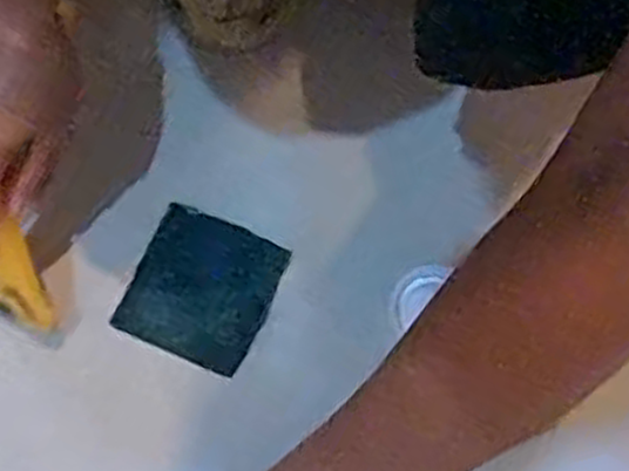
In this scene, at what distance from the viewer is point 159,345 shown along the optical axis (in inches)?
19.88

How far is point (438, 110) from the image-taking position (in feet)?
1.731

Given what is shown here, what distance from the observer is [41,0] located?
1.329 ft

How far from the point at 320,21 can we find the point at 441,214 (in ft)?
0.430

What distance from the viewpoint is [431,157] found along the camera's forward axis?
52.4 centimetres

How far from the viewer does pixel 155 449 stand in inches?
19.15

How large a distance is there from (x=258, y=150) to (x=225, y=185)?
28 mm

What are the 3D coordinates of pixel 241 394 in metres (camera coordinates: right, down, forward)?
(-0.039, 0.085, 0.495)

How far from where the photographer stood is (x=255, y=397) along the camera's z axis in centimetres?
49.4

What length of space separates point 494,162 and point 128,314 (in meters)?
0.220

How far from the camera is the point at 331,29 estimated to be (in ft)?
1.730

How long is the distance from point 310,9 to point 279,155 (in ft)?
0.279

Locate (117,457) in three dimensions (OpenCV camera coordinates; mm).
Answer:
(-102, 116, 485)

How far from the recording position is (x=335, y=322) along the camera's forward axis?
50.5 centimetres

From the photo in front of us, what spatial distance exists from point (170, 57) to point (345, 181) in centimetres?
12.4

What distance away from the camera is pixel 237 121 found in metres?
0.531

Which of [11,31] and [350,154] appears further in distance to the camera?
[350,154]

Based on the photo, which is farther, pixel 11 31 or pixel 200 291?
pixel 200 291

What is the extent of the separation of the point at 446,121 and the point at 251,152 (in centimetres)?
11.4

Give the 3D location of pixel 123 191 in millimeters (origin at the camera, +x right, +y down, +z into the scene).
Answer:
(-109, -25, 529)

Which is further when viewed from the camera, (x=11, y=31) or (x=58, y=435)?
(x=58, y=435)
